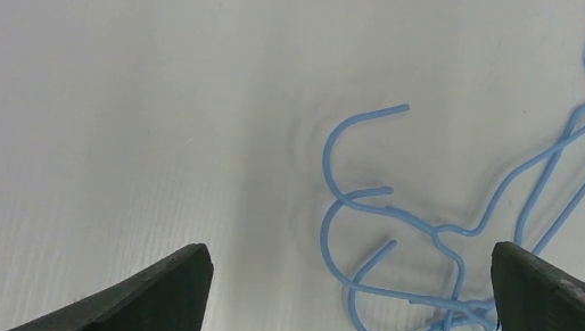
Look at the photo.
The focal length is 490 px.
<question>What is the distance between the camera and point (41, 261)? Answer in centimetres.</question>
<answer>26</answer>
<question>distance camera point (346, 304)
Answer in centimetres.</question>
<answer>27</answer>
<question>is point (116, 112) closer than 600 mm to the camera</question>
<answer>yes</answer>
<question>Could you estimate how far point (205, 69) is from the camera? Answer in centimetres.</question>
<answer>29</answer>
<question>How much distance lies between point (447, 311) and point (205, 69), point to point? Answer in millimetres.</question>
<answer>193</answer>
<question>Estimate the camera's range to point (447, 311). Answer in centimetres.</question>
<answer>27</answer>
